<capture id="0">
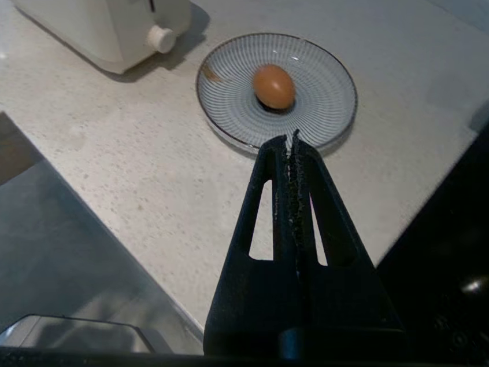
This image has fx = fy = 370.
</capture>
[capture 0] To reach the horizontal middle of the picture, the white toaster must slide right.
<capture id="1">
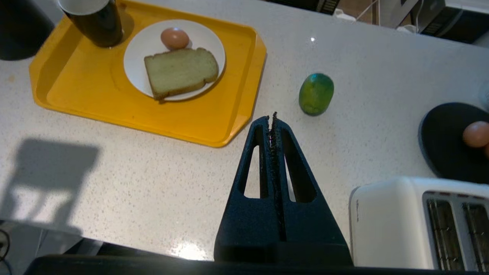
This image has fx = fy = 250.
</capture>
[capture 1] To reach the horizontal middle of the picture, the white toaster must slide left.
